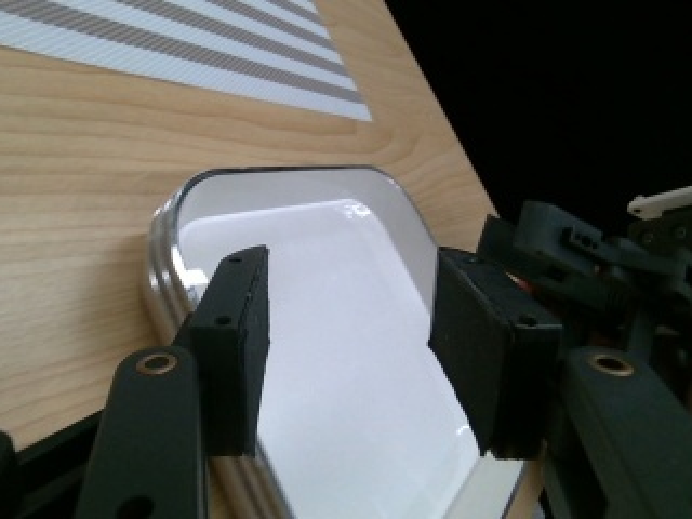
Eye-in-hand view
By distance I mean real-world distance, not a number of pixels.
measured distance point (24, 394) to point (76, 132):
8.5 cm
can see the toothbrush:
no
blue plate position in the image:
not found
nearest pick (the tray at pixel (338, 217), point (245, 213)):
point (245, 213)
point (42, 20) z-depth:
15.4 cm
